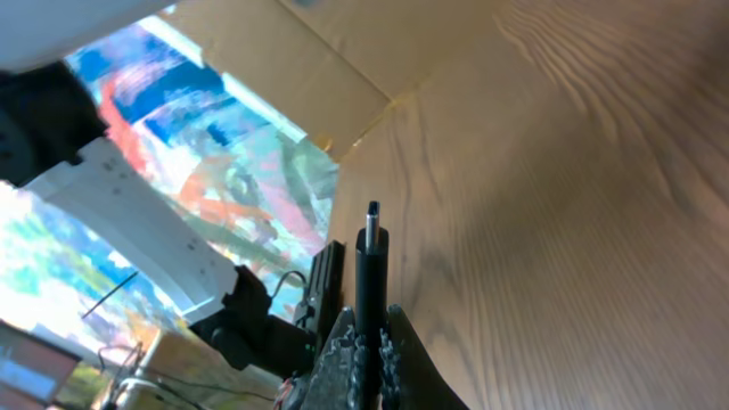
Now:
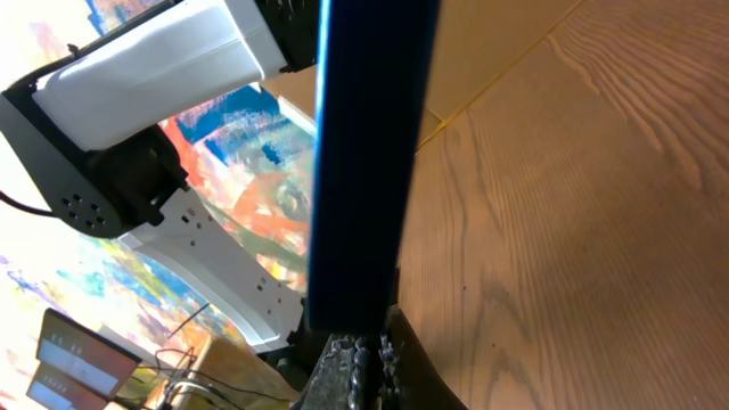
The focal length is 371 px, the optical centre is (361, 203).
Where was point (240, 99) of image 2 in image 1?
[182, 76]
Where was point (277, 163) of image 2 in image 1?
[224, 144]
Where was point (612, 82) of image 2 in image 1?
[546, 53]
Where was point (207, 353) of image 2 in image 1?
[157, 348]
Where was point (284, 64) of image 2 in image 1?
moved
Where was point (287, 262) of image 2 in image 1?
[239, 249]
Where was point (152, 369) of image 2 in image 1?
[94, 368]
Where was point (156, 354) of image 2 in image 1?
[100, 352]
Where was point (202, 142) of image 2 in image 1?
[142, 122]
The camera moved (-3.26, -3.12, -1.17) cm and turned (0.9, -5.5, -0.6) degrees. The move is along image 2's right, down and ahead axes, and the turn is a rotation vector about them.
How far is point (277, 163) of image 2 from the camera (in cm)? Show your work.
Same point in image 1: (224, 144)
Lens distortion: small
Corrected for the turn = (224, 144) rotated by (-0.9, 5.5, 0.6) degrees = (264, 150)
Parallax in x = 264 - 277 = -13 px
Pixels from centre = 264 - 361 = -97 px
Depth = (focal length * move right - pixels from centre * move ahead) / parallax = (371 * (-3.26) - (-97) * (-1.17)) / (-13) = (-1209.46 - 113.49) / (-13) = -1322.95 / (-13) = 101.8 cm
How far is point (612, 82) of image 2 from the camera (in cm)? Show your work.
Same point in image 1: (546, 53)
Lens distortion: small
Corrected for the turn = (546, 53) rotated by (-0.9, 5.5, 0.6) degrees = (593, 54)
Parallax in y = 54 - 82 = -28 px
Pixels from centre = 54 - 203 = -149 px
Depth = (focal length * move down - pixels from centre * move ahead) / parallax = (371 * (-3.12) - (-149) * (-1.17)) / (-28) = (-1157.52 - 174.33) / (-28) = -1331.85 / (-28) = 47.6 cm
